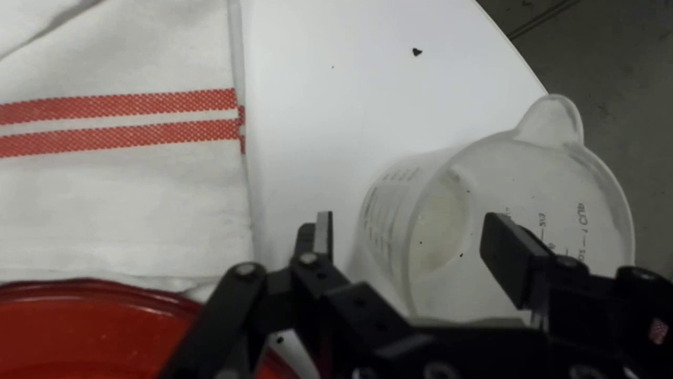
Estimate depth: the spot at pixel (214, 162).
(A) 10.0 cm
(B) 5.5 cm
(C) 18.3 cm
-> (C)
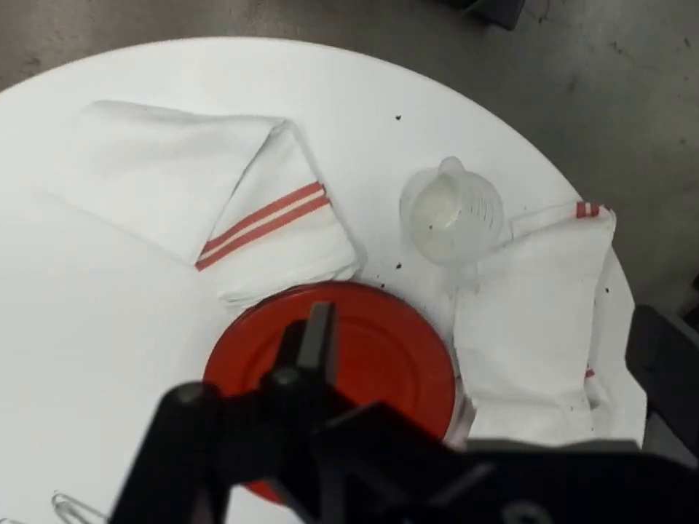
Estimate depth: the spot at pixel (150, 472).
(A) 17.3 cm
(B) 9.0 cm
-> (B)
